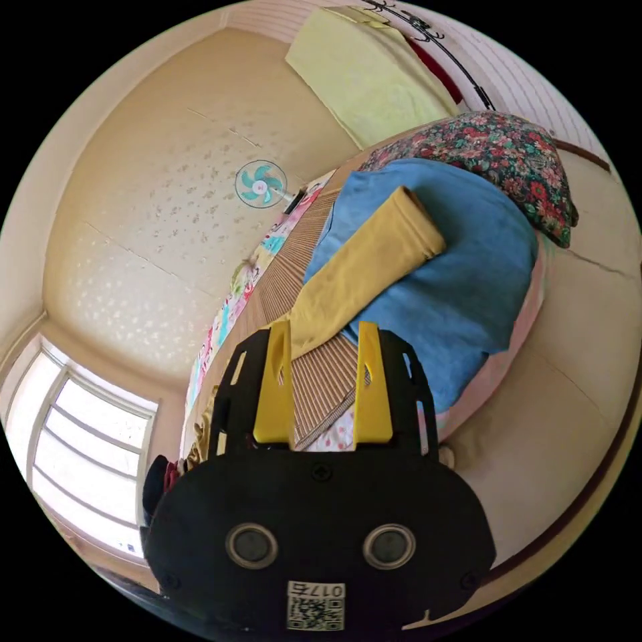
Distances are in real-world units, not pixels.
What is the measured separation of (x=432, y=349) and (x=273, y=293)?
0.560 metres

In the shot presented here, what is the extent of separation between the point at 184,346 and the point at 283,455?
75.46 inches

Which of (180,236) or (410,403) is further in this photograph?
(180,236)

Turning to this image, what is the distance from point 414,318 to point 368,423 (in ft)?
0.508

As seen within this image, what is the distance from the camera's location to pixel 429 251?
178 millimetres

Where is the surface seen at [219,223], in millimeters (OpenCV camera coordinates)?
(-727, -772, 1160)

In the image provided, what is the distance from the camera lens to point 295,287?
0.524 meters

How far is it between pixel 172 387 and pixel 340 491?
2.284m

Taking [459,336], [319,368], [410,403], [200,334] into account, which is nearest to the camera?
[410,403]

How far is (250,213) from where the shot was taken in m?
1.204

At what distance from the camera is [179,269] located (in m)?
1.201

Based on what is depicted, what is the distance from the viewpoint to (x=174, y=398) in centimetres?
152.4

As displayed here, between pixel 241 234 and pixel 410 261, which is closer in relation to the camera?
pixel 410 261

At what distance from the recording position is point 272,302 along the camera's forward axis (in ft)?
2.012

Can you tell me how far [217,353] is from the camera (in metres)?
0.963

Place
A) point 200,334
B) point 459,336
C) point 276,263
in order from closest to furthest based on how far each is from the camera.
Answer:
point 459,336 < point 276,263 < point 200,334

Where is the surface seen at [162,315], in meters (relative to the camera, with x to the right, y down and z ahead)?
(-1.340, -0.101, 1.304)

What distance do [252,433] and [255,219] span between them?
1.520m

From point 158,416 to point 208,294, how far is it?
4.165 feet

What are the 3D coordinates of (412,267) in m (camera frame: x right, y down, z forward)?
(0.109, -0.069, 0.196)

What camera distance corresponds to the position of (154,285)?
116.9cm

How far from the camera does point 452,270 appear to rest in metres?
0.167

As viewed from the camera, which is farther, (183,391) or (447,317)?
(183,391)
